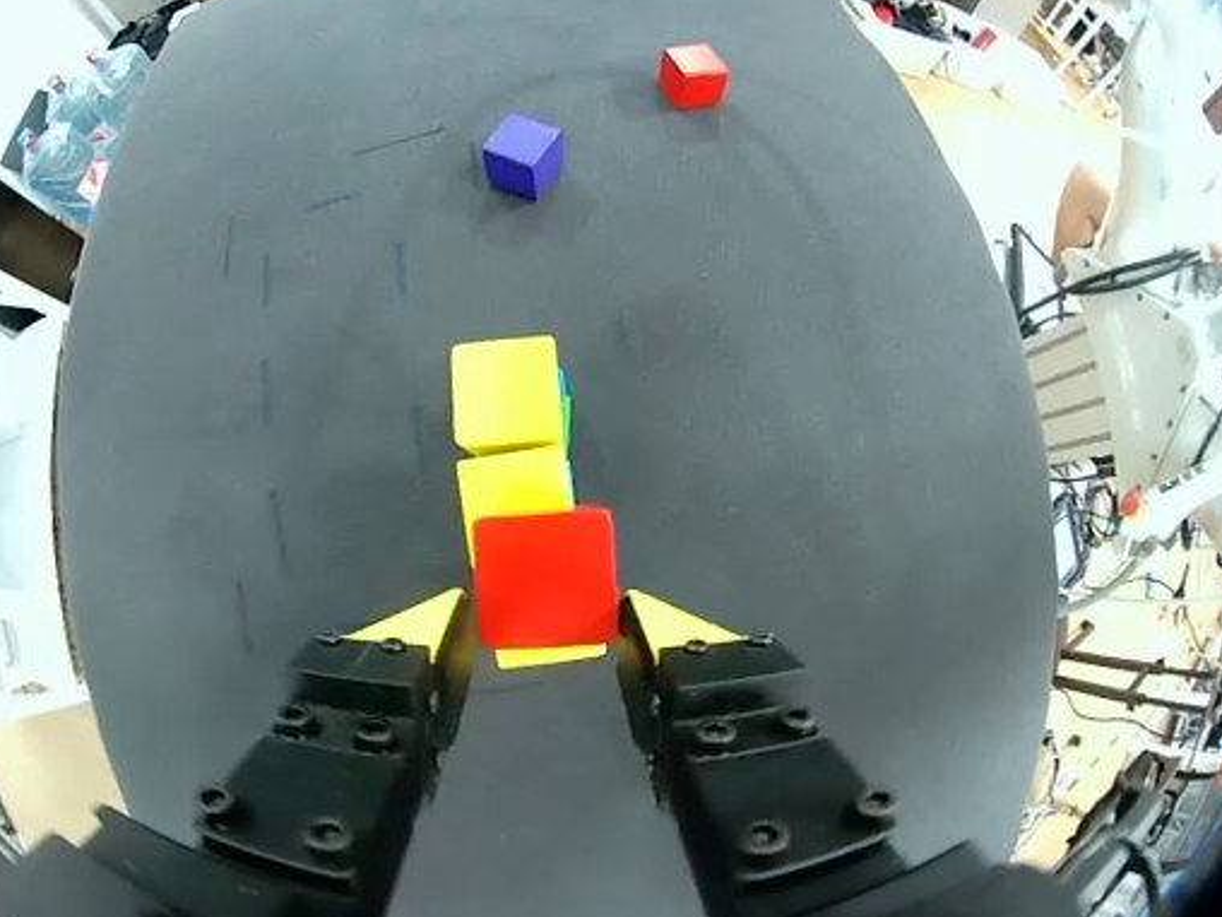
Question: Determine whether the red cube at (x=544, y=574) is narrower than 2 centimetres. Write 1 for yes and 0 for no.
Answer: 0

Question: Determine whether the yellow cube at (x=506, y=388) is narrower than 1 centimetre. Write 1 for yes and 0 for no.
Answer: 0

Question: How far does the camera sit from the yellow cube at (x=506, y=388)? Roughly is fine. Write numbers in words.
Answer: Fourteen centimetres

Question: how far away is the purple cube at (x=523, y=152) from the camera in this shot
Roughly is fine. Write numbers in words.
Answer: Twenty-three centimetres

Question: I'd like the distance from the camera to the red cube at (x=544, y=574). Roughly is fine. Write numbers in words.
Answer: Ten centimetres

